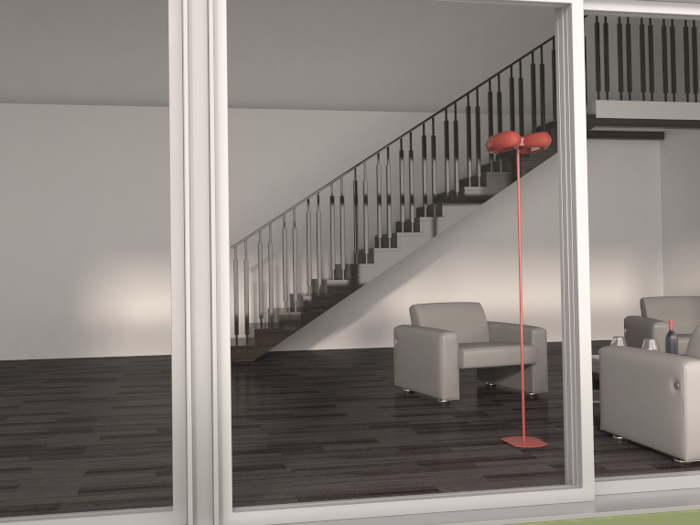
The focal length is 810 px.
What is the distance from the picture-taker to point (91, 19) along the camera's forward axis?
10.5m

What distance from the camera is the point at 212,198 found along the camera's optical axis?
10.3ft

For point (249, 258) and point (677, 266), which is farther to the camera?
point (677, 266)

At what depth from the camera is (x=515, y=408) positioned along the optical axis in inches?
232

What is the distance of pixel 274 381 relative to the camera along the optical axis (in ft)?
24.1

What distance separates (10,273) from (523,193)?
6.48 m

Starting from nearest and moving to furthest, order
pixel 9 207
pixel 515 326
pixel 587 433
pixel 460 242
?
pixel 587 433 → pixel 515 326 → pixel 9 207 → pixel 460 242

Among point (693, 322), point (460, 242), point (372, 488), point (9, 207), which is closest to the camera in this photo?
point (372, 488)

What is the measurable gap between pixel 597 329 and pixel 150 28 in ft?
23.6

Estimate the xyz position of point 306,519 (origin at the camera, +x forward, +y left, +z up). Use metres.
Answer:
(3.25, 0.17, -1.02)

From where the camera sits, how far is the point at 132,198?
31.6 feet

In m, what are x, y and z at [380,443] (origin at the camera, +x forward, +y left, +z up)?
(4.78, -0.18, -1.06)

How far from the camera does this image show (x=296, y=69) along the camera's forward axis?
1109cm

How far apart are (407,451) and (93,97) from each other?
25.2ft

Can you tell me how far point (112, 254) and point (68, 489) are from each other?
19.9 ft

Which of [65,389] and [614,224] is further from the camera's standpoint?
[614,224]

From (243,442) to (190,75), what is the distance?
2458 mm

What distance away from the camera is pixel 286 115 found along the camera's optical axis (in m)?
10.0

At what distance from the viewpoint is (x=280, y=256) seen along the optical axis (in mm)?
10018

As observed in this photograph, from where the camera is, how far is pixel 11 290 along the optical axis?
9.31 m

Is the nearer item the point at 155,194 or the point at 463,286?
the point at 155,194

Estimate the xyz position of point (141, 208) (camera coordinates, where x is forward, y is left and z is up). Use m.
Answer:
(9.65, 2.51, 0.65)

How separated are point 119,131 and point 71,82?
56.4 inches
